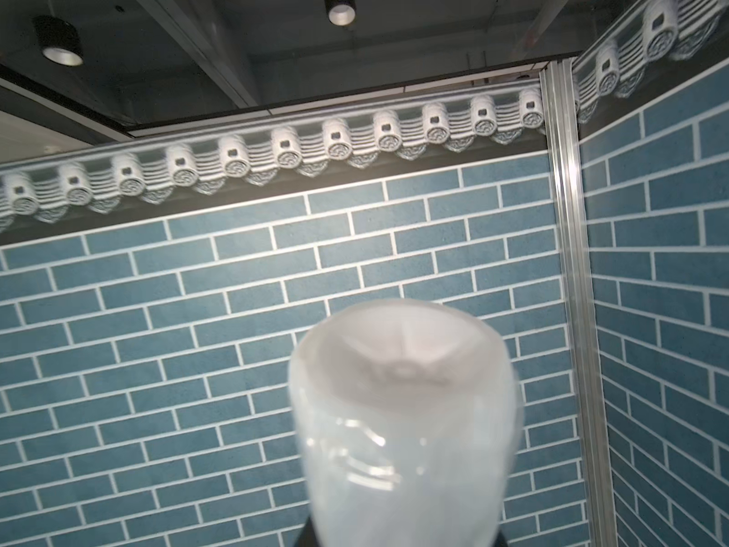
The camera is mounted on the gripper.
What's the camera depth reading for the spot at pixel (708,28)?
27.5 cm
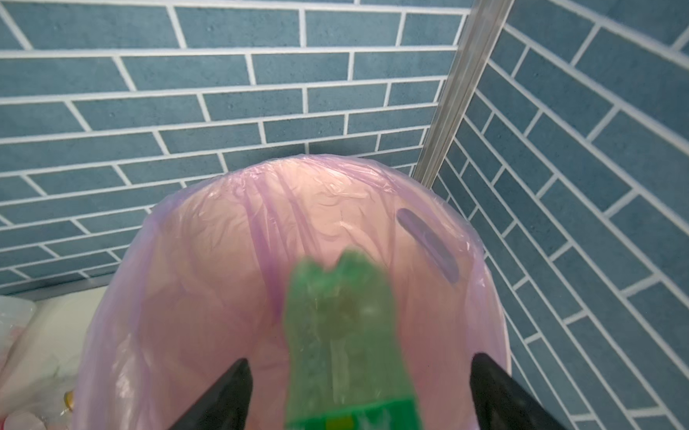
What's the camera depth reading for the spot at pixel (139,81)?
30.3 cm
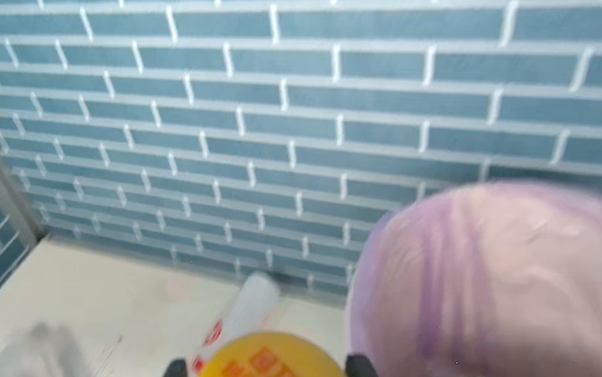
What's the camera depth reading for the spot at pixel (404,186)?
56.0 cm
